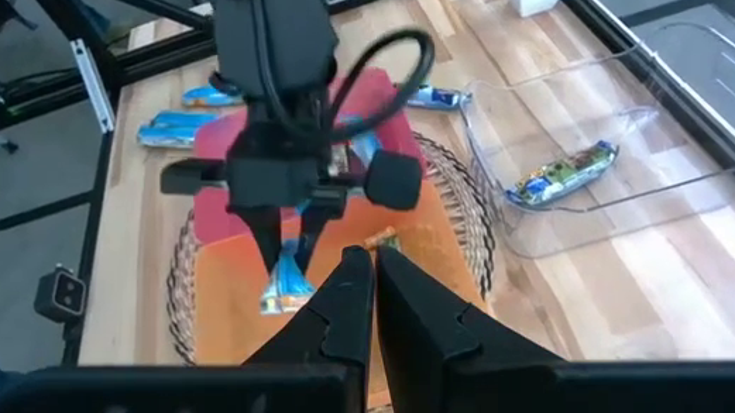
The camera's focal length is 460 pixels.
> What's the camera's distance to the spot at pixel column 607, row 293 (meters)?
0.440
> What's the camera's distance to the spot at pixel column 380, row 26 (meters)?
0.733
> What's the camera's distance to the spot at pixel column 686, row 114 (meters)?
0.524
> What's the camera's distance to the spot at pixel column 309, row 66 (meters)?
0.235
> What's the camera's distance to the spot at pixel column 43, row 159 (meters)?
2.035
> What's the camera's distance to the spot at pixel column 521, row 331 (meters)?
0.435
